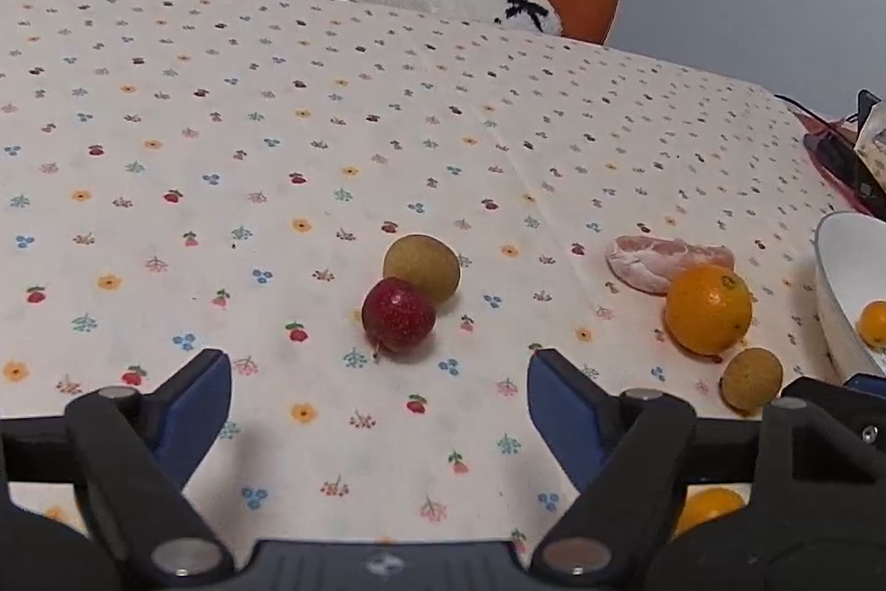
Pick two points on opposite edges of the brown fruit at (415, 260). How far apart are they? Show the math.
Actual size ≈ 2.8 cm
Endpoints: (389, 246), (458, 284)
Apparent size = √((458 - 389)² + (284 - 246)²) = 79 px
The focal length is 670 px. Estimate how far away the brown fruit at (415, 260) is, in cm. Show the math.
Depth = focal length × actual size / apparent size = 670 × 2.8 / 79 = 23.7 cm
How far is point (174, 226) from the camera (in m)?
0.244
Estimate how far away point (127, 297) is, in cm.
21.0
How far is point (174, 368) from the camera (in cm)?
19.4
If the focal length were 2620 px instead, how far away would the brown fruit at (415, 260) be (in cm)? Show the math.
Depth = focal length × actual size / apparent size = 2620 × 2.8 / 79 = 92.9 cm
